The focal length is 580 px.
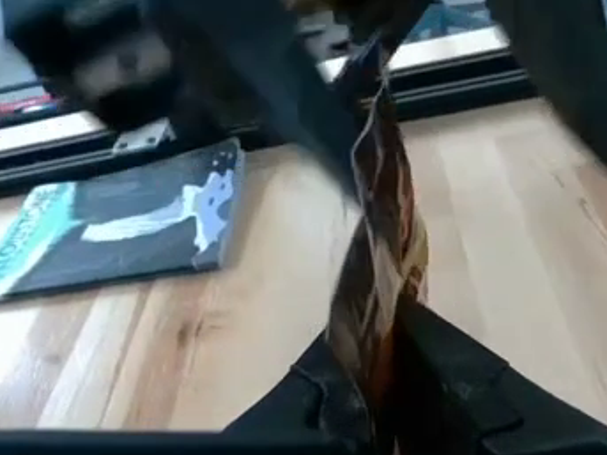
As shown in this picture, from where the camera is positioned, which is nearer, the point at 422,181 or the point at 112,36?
the point at 112,36

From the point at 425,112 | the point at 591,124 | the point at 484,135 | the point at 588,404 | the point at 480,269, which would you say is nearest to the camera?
the point at 591,124

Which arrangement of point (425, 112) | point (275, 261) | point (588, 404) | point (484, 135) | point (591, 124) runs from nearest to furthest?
point (591, 124), point (588, 404), point (275, 261), point (484, 135), point (425, 112)

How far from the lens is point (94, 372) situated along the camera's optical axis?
37.3 cm

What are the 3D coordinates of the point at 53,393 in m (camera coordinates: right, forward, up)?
(-0.156, 0.367, -0.104)

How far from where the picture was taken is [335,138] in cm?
12.3

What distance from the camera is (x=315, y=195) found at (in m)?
0.47

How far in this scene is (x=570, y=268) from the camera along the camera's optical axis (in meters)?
0.34

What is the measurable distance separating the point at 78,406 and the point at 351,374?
32.7cm

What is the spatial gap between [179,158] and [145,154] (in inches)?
1.51

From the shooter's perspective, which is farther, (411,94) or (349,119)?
(411,94)

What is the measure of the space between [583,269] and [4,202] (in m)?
0.55

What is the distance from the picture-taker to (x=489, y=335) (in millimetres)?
315

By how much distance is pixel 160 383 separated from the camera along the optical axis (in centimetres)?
35.1

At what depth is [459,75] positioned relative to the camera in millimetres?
544

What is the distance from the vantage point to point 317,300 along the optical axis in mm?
373

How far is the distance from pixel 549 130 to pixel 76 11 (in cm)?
41.0

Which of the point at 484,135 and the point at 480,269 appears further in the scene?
the point at 484,135

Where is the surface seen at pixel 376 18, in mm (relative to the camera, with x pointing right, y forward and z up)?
(21, 165, 61)

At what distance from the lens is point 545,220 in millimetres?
376

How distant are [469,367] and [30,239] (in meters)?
0.51

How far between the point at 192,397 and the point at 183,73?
0.24 m

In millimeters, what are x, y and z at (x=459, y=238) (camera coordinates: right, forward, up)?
(106, 385, -7)
